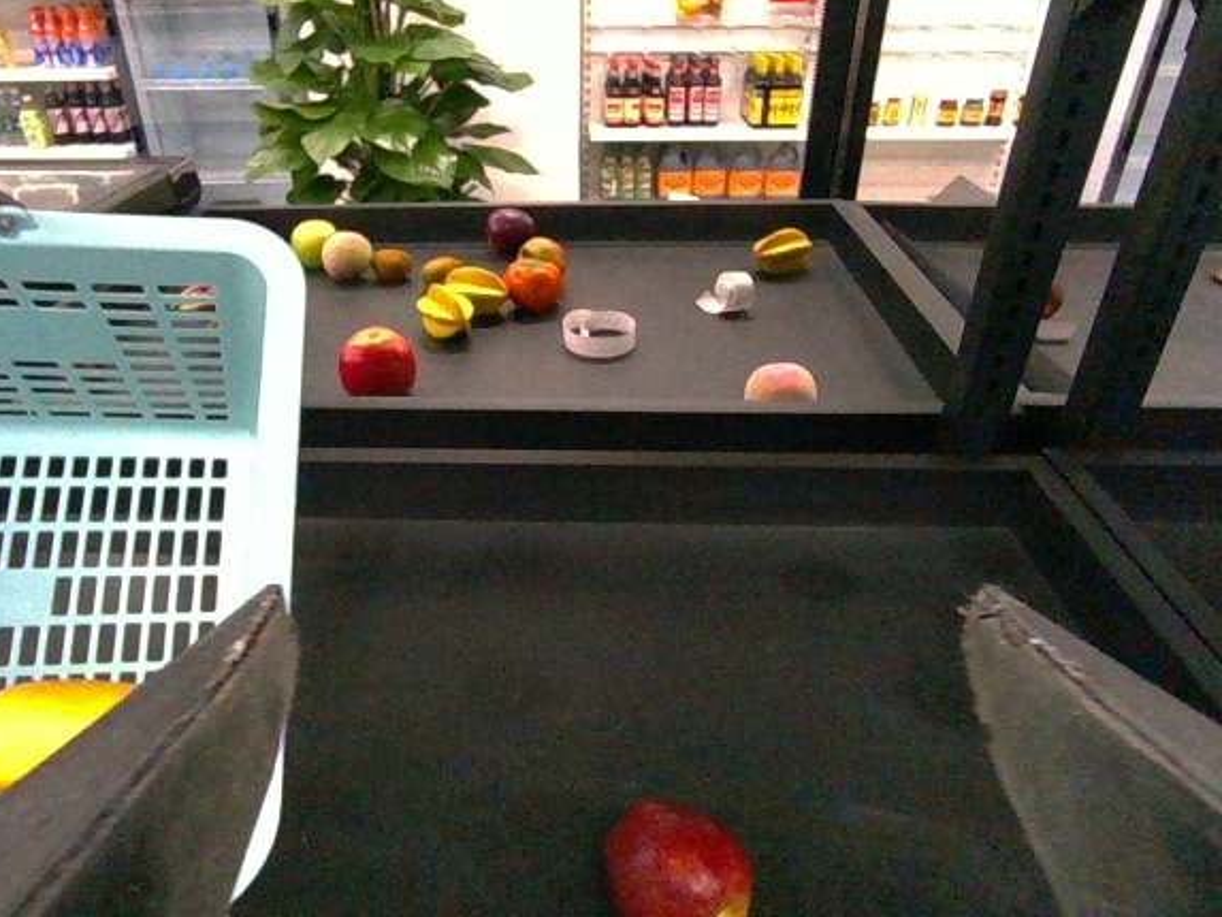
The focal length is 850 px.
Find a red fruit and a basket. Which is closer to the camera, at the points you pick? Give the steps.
Red fruit: pixel (679, 864), depth: about 47.1 cm
Basket: pixel (73, 429), depth: about 51.9 cm
Depths: 47.1 < 51.9
Closer: red fruit
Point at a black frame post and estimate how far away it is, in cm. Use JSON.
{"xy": [1052, 173], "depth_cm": 69.4}
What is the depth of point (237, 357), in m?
0.457
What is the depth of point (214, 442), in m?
0.529
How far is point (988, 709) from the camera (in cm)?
9.4
